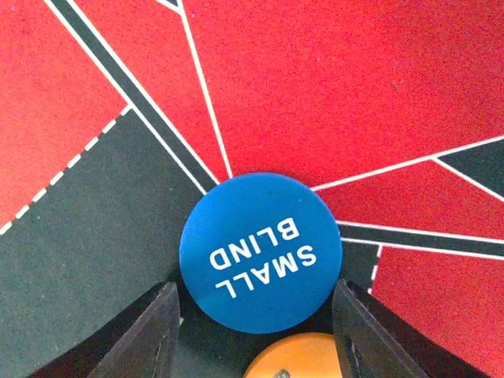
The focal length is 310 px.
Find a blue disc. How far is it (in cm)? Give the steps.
Location: (261, 242)
Edges: (179, 253), (341, 253)
Span in pixels = 341 - 179 = 162 px
Physical span ~ 4.7 cm
Distance = focal length * physical span / span in pixels = 310 * 4.7 / 162 = 9.0 cm
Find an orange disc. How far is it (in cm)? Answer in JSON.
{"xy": [305, 354], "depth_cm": 9.5}
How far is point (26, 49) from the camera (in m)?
0.088
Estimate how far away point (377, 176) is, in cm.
9.2
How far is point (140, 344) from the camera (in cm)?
6.6
